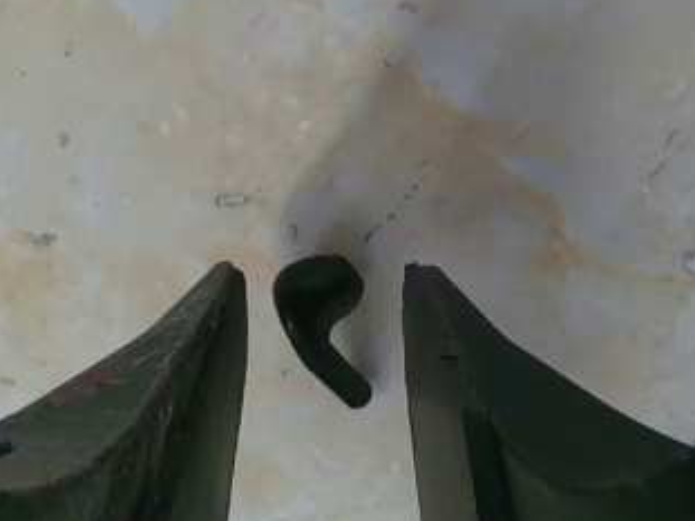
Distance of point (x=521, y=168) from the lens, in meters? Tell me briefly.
About 0.149 m.

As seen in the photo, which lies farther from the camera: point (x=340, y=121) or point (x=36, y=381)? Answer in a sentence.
I'd go with point (x=36, y=381).

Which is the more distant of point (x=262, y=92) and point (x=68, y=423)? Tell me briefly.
Point (x=262, y=92).

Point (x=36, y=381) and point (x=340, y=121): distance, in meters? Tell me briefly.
About 0.093 m, straight-line.

